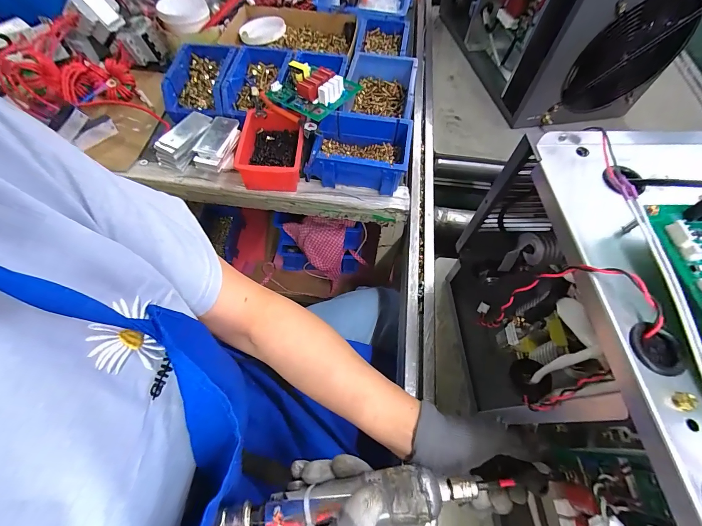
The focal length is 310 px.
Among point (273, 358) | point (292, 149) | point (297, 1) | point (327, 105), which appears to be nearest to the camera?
point (273, 358)

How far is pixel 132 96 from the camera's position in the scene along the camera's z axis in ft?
2.00

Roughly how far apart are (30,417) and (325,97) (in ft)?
1.63

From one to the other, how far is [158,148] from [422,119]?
19.80 inches

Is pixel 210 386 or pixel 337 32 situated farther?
pixel 337 32

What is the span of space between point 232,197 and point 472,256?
15.37 inches

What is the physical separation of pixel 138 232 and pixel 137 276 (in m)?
0.04

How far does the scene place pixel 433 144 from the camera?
2.045 feet

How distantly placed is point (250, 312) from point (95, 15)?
70.6 cm

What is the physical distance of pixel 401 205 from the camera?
0.50 m

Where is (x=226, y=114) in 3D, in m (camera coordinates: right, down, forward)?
(-0.222, -0.265, 0.558)

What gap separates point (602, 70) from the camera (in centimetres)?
55.7

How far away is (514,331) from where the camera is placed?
35.2 centimetres

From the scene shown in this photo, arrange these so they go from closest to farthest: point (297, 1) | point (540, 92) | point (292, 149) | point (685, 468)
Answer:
1. point (685, 468)
2. point (292, 149)
3. point (540, 92)
4. point (297, 1)

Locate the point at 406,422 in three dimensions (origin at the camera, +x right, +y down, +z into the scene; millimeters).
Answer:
(53, 154, 302)

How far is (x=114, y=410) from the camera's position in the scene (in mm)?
174

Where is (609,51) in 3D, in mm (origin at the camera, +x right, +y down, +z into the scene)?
(436, -357, 529)

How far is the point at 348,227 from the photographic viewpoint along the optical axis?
0.69 m

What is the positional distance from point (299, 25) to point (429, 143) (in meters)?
0.42

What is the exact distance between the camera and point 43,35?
1.896 feet

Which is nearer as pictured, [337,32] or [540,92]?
[540,92]

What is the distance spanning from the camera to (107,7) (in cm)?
60.2

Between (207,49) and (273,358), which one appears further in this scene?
(207,49)
